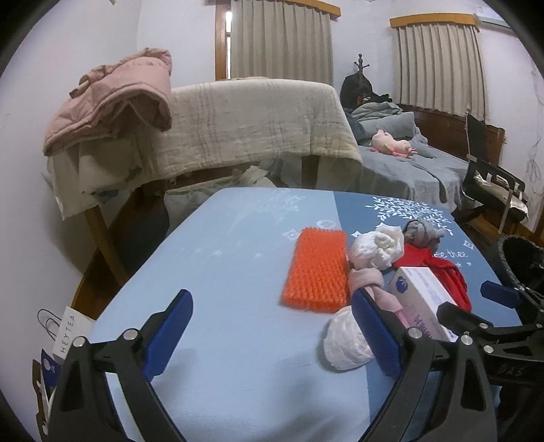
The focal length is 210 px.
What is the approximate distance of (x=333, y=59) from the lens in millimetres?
2140

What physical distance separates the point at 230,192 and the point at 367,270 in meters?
0.37

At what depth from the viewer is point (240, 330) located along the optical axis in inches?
7.09

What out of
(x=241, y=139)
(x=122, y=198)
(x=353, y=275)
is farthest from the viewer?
(x=122, y=198)

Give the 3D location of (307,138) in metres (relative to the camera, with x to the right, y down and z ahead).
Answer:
(0.122, -0.318, 0.657)

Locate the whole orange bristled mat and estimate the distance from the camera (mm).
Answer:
(316, 269), 227 mm

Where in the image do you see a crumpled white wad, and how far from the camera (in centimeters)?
(343, 343), 13.2 centimeters

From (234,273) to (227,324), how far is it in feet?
0.24

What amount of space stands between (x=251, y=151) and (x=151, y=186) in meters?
1.71

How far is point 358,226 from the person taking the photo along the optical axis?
33.0cm

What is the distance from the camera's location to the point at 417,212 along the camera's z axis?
37.1 centimetres

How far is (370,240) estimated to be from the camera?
21.3 centimetres

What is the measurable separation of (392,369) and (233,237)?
0.919ft

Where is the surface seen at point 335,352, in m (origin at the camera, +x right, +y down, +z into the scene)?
(0.049, 0.092, 0.135)

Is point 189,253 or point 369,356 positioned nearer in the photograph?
point 369,356

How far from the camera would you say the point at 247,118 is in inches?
22.01

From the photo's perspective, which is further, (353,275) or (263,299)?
(263,299)

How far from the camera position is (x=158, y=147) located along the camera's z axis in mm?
512

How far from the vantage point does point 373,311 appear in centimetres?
8.5
